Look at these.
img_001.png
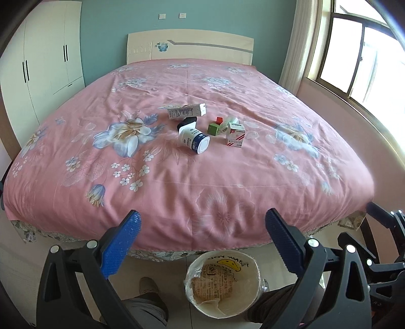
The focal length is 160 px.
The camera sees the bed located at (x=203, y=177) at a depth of 0.338 m.
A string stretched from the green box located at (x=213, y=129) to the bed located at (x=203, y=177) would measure 0.191 m.
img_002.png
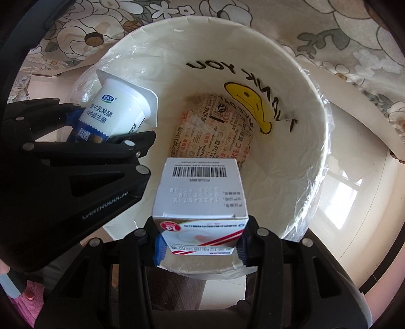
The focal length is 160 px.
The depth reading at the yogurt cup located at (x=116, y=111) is 0.091 m.
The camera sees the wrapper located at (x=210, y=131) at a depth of 0.377 m.
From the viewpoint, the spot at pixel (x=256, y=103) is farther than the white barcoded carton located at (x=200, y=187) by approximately 0.124 m.
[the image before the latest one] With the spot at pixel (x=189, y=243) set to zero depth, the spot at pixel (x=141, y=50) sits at 1.219 m.
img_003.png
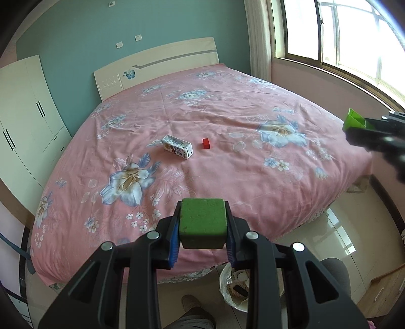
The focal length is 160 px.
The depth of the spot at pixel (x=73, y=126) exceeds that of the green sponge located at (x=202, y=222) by 1.751 m.
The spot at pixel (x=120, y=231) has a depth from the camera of 0.352 m.
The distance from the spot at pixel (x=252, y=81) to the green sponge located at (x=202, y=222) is 1.345 m.
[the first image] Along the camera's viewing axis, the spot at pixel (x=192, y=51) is 1.679 m out.
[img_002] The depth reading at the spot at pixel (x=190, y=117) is 0.376 m.
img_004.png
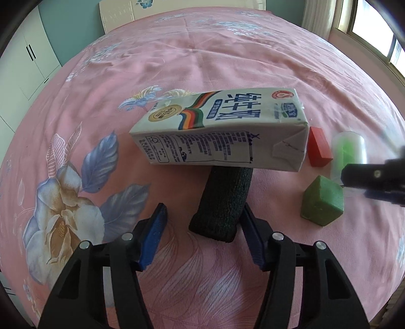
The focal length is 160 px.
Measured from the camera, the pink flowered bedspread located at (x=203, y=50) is 0.263 m away.
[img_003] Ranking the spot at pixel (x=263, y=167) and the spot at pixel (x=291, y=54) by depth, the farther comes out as the spot at pixel (x=291, y=54).
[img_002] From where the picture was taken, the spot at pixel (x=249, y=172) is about 0.249 m away.
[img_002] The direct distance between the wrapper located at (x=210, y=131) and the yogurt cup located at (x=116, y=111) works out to 0.301 m.
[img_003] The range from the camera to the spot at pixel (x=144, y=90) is 1.465 m.
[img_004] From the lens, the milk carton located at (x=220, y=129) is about 0.082 m away.
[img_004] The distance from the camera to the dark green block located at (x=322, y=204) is 0.091 m.
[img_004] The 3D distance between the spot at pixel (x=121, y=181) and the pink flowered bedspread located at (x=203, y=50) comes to 0.304 m.
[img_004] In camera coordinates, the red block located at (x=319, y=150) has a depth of 0.124 m.
